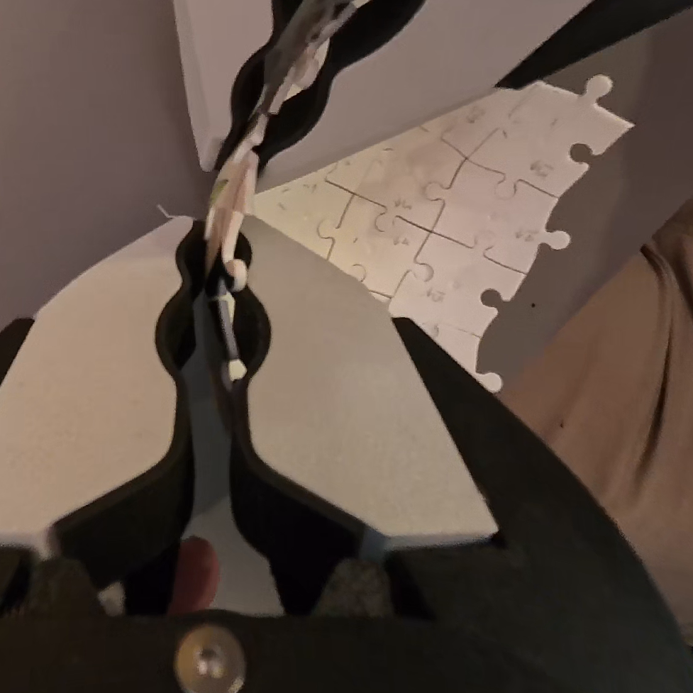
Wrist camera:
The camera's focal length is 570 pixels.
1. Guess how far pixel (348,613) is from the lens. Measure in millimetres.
61 mm
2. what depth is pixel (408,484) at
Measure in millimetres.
74 mm
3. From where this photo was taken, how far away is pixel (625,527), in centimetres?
37.0 cm
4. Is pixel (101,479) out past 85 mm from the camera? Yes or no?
no
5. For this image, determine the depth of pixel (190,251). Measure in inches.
4.4 in
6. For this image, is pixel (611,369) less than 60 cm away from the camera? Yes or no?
yes
